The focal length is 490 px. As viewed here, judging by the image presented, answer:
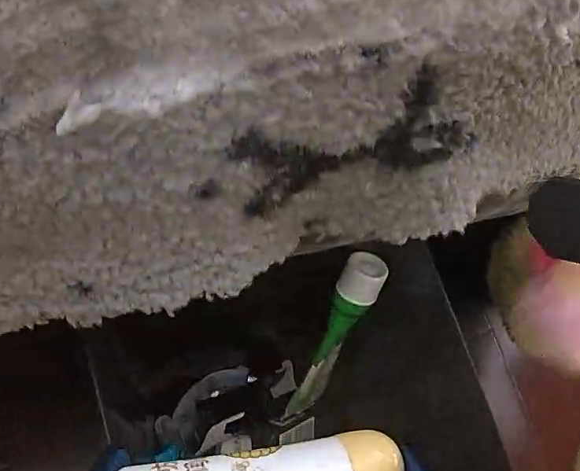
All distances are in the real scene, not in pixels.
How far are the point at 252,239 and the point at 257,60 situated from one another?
7.7 centimetres

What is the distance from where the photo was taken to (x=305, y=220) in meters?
0.19

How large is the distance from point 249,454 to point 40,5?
10.4 centimetres

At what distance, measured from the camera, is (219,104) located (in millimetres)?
125

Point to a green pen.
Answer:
[332,333]

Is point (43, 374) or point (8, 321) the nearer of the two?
point (8, 321)

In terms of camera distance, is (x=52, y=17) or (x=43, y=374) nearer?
(x=52, y=17)

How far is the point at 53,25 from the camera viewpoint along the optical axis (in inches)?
3.42

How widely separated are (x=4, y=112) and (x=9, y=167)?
1.7 centimetres

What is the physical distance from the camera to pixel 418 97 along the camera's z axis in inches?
5.91

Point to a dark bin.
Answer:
(430,373)

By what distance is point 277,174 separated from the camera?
157 millimetres

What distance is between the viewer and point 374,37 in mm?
124

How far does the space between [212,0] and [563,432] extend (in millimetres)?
643

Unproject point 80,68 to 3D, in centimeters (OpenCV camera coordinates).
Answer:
(-4.6, -4.0, 9.8)

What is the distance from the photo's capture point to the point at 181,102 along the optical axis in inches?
4.67

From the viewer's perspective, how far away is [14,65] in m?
0.09

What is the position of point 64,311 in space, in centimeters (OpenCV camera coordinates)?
(-8.4, 2.6, 16.5)

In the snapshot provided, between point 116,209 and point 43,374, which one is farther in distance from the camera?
point 43,374
